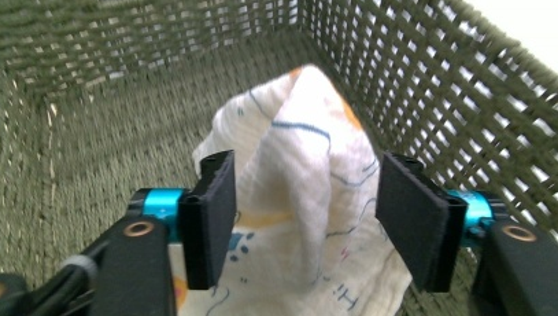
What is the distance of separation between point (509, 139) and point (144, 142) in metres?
0.235

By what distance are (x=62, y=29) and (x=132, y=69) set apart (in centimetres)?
5.8

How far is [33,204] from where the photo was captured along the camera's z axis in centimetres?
19.8

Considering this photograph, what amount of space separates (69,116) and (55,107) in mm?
17

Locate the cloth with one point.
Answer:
(310, 194)

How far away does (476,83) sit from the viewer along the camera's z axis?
0.454 ft

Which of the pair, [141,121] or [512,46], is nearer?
[512,46]

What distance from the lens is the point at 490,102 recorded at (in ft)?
0.444

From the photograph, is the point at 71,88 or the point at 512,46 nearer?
the point at 512,46

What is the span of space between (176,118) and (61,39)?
10.1 cm

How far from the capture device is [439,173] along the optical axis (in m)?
0.185

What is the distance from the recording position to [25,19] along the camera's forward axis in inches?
8.08

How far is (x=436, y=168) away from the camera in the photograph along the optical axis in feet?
0.608

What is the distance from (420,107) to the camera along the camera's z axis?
18.0 cm

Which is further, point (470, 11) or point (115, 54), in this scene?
point (115, 54)

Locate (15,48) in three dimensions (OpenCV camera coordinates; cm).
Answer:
(-19.3, -8.0, 21.7)

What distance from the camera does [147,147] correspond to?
0.234 m

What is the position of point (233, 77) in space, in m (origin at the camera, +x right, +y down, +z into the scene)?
(-0.041, -0.072, 0.268)
